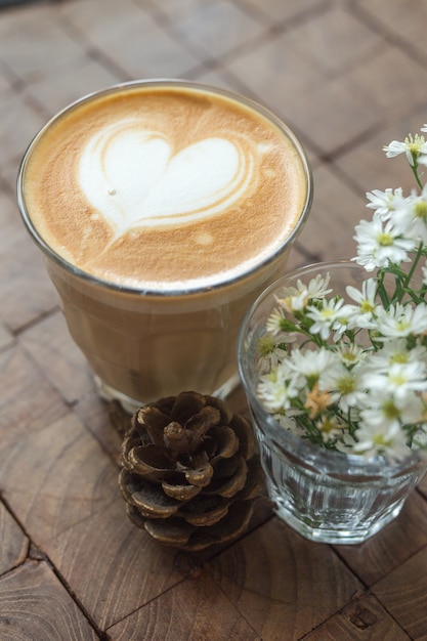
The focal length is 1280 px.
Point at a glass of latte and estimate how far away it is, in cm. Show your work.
Pixel: (162, 227)
Edge pixels: (143, 402), (177, 80)
Size in the image = √((177 - 143)² + (402 - 80)²) = 324 px
True size ≈ 10.9 cm
Depth = focal length · true size / size in the image = 1280 · 10.9 / 324 = 43.1 cm
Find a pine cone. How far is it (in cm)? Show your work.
Pixel: (190, 470)
Edge pixels: (176, 396), (203, 548)
Size in the image = √((203 - 176)² + (548 - 396)²) = 154 px
True size ≈ 5.0 cm
Depth = focal length · true size / size in the image = 1280 · 5.0 / 154 = 41.6 cm
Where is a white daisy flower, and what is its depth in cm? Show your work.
Pixel: (380, 244)
Edge pixels: (353, 237), (410, 251)
Size in the image = √((410 - 353)² + (251 - 237)²) = 59 px
True size ≈ 1.7 cm
Depth = focal length · true size / size in the image = 1280 · 1.7 / 59 = 36.9 cm
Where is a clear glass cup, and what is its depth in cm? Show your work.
Pixel: (162, 316)
Edge pixels: (131, 409), (214, 89)
Size in the image = √((214 - 131)² + (409 - 89)²) = 331 px
True size ≈ 10.9 cm
Depth = focal length · true size / size in the image = 1280 · 10.9 / 331 = 42.2 cm
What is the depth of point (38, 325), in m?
0.495
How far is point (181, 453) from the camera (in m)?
0.415
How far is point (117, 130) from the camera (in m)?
0.450
